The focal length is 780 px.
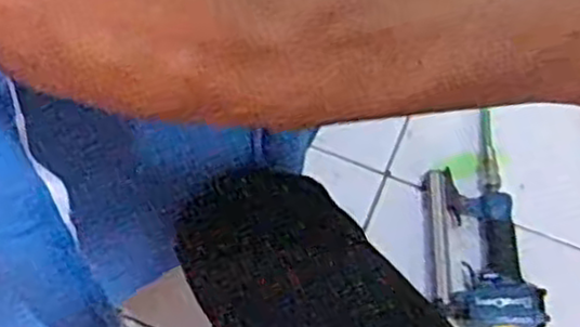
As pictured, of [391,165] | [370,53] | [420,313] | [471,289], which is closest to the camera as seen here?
[370,53]

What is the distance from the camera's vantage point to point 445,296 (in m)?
0.90

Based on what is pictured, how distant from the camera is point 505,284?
894mm

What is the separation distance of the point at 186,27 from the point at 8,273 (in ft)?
0.48

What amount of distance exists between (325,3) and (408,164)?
2.512ft

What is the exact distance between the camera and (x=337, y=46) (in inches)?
8.79

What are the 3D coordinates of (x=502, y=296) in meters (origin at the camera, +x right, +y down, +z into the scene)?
(0.241, 0.150, 0.881)

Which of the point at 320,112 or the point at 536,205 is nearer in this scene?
the point at 320,112

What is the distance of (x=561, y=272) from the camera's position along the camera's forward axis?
94.6 cm

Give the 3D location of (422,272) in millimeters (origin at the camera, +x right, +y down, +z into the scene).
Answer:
(158, 129, 925)

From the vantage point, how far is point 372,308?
61.3 centimetres

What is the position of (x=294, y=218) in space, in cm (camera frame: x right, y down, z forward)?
(0.4, 4.4, 62.8)

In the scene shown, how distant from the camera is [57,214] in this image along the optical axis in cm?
29.7

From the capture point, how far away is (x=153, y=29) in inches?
8.09

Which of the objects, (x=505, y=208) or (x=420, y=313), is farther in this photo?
(x=505, y=208)

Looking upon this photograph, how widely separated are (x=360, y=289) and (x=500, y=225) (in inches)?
15.34

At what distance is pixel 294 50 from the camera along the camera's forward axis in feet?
0.72

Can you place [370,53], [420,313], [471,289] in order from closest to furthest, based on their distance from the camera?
[370,53] → [420,313] → [471,289]

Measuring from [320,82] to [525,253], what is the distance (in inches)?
30.99

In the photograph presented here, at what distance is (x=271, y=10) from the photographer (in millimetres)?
215

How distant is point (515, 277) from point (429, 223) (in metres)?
0.12
